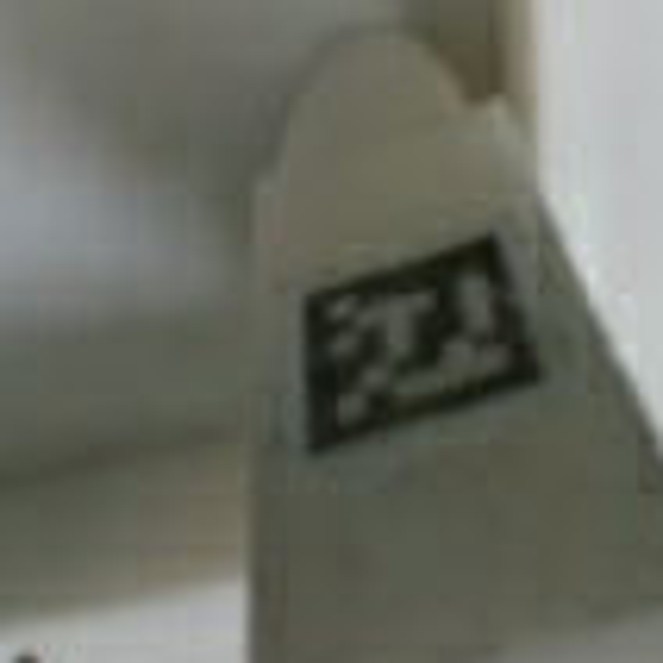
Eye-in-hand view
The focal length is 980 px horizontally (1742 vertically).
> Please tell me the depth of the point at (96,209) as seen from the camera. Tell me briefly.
145 millimeters from the camera.
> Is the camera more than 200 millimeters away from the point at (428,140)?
No
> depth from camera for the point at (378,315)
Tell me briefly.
Somewhere near 102 millimeters.
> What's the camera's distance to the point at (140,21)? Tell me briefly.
Its depth is about 139 millimeters.
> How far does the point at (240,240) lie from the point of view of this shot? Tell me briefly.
That's 146 millimeters.
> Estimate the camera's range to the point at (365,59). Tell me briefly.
Depth: 137 millimeters.
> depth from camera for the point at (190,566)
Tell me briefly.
Roughly 135 millimeters.
